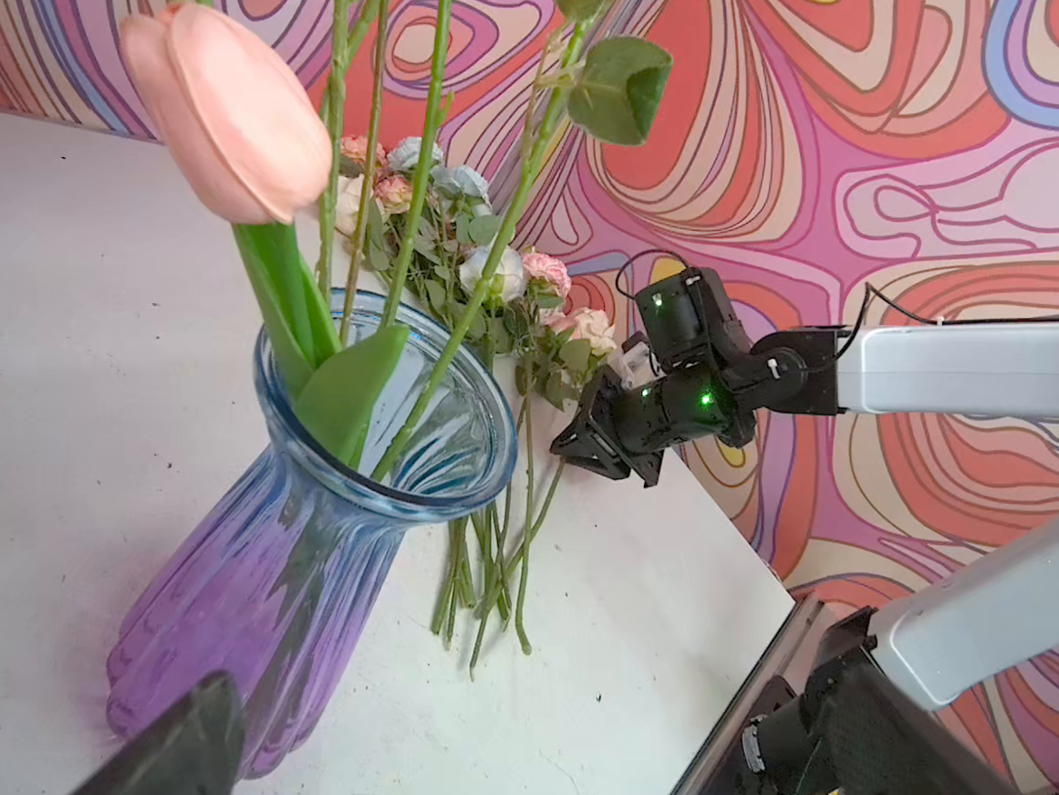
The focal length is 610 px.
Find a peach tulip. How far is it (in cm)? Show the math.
Pixel: (226, 100)
Opposite edges: (167, 144), (287, 67)
Span in pixels = sqrt((287 - 167)^2 + (144 - 67)^2) = 143 px
True span ≈ 3.1 cm
Depth = focal length * true span / span in pixels = 610 * 3.1 / 143 = 13.2 cm
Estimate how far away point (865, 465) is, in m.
0.74
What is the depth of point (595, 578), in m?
0.56
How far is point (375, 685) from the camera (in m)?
0.37
